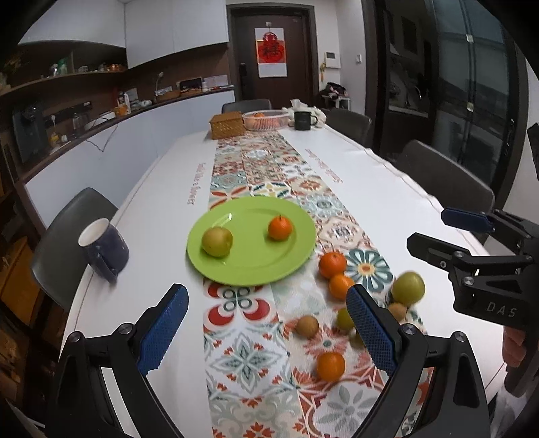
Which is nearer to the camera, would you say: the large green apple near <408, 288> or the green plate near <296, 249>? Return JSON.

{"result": "large green apple"}

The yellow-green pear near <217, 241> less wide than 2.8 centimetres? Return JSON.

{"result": false}

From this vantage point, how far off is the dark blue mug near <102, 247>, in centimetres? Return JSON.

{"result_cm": 27.3}

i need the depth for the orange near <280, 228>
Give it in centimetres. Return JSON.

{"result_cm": 33.1}

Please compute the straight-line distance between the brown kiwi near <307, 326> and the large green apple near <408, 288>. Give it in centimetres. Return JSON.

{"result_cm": 13.8}

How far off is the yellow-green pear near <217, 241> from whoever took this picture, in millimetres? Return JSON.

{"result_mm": 303}

